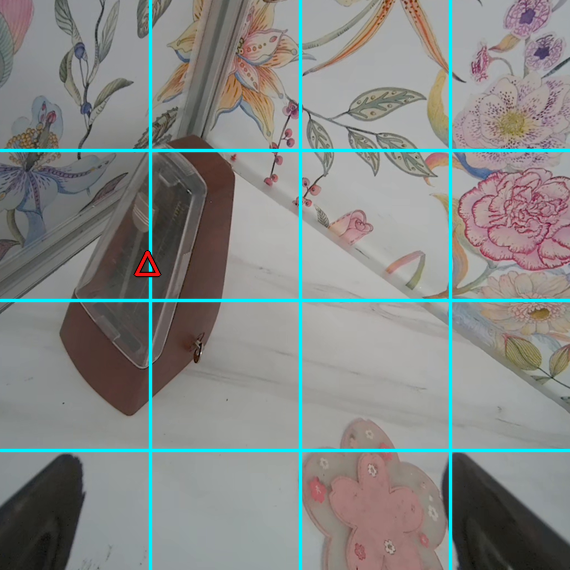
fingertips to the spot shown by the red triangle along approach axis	5.7 inches
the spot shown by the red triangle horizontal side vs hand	left
